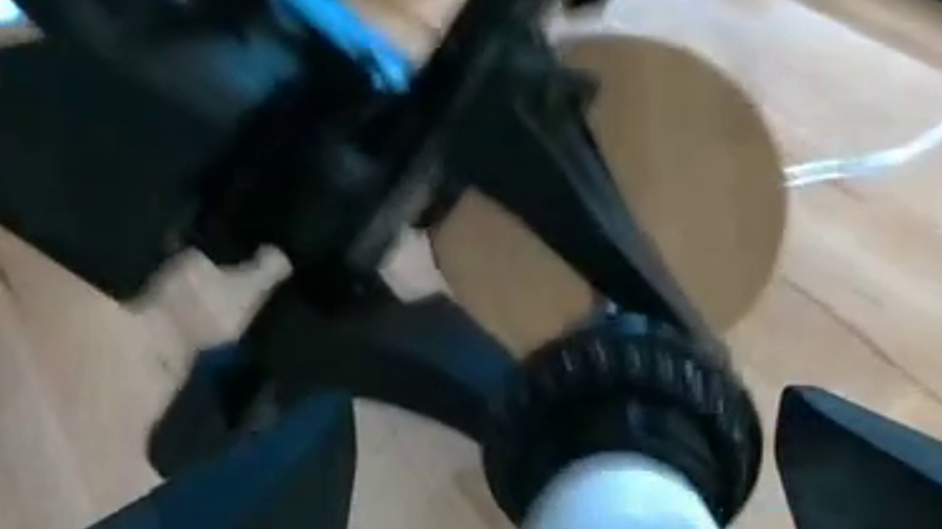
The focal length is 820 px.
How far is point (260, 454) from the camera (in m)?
0.085
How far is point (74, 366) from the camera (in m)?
0.415
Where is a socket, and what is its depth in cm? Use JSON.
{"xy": [635, 411], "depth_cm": 14.5}
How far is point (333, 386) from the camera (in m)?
0.192
